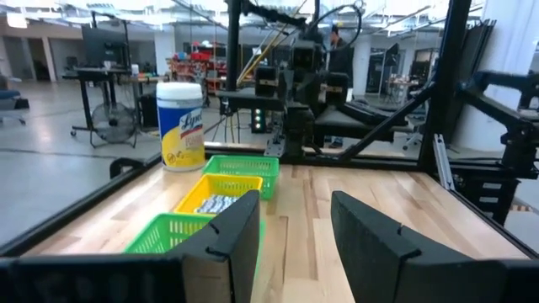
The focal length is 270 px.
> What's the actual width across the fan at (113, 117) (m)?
0.560 meters.
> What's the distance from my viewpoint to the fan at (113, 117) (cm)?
354.0 centimeters.
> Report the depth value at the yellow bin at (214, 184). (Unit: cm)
58.3 centimeters.
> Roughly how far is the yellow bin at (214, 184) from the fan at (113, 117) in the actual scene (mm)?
3585 millimeters.
